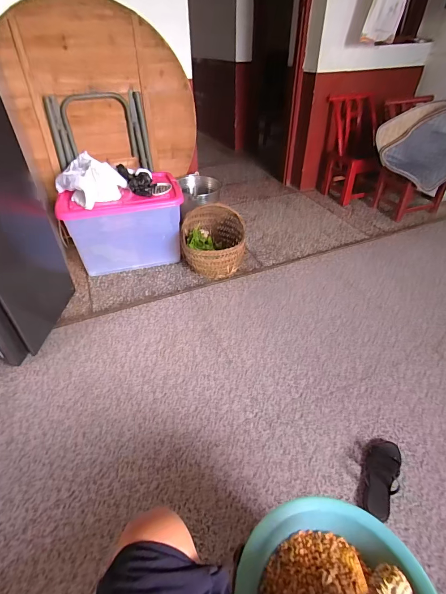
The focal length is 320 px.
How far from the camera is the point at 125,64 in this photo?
1679 mm

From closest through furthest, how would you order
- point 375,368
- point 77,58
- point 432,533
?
point 432,533, point 375,368, point 77,58

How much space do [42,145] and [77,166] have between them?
10.07 inches

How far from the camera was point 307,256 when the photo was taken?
191.2cm

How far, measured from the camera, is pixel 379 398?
1174 mm

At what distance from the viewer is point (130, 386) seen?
1205 mm

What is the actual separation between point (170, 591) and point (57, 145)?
6.501 ft

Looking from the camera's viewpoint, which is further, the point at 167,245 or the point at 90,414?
the point at 167,245

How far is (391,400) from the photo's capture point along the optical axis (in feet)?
3.840

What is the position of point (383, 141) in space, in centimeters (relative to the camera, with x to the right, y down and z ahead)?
(107.5, -104.8, 214.6)

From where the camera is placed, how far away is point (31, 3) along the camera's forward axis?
1415 mm

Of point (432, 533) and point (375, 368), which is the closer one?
point (432, 533)

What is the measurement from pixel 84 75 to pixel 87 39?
15.6 cm

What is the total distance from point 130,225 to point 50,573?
1443mm

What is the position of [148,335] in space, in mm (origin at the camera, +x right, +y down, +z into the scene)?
(-329, 170, 1417)

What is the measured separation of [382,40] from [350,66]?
215 mm

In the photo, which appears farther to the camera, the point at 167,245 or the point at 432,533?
the point at 167,245

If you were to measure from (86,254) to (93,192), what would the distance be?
1.201 ft

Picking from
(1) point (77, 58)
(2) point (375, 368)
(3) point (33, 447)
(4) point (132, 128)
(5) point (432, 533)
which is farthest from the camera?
(4) point (132, 128)

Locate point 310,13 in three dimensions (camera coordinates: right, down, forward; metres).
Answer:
(0.559, -1.824, 2.051)

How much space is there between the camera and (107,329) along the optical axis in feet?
4.740

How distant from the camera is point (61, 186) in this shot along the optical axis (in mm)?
1567

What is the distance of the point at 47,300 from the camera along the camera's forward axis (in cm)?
148.3
